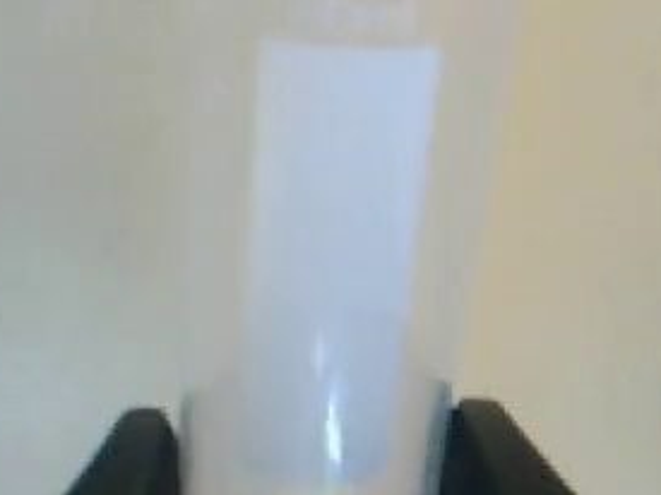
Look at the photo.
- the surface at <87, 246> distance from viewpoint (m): 0.152
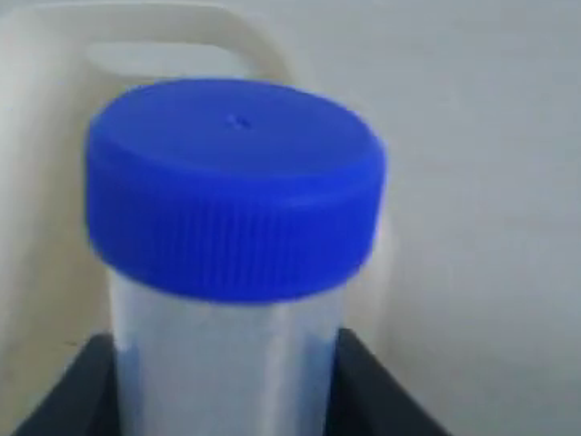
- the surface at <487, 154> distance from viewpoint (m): 0.375
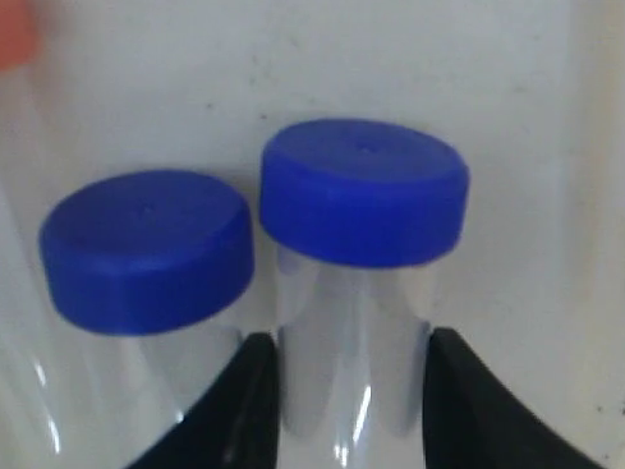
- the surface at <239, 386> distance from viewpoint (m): 0.097
